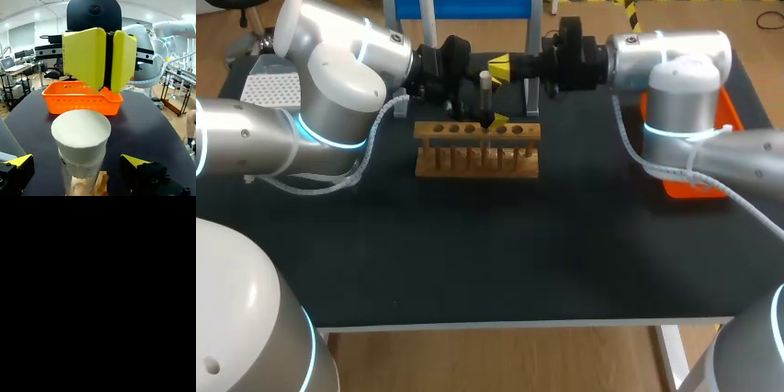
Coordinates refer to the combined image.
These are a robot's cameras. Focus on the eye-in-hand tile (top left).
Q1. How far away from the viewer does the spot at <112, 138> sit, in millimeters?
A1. Approx. 334 millimeters.

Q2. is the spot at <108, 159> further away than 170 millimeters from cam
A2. Yes.

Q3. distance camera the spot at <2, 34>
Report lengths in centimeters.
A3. Approx. 375.6 centimeters.

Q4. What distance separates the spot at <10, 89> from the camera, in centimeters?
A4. Approx. 160.0 centimeters.

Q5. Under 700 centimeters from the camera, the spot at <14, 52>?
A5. Yes.

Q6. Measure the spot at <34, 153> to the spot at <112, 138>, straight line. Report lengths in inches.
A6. Approx. 8.8 inches.

